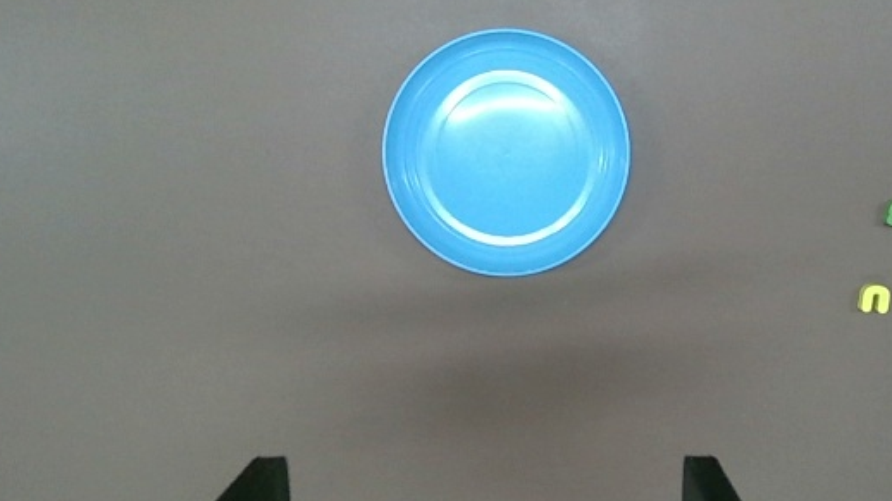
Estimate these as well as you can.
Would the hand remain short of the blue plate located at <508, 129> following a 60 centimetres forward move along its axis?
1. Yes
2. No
2
